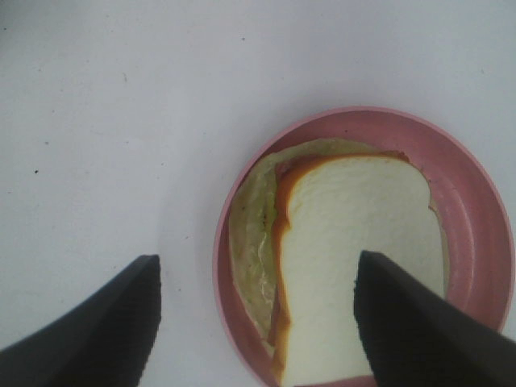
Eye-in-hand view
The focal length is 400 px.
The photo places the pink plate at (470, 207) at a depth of thirty centimetres.
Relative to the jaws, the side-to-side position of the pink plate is sixteen centimetres to the right.
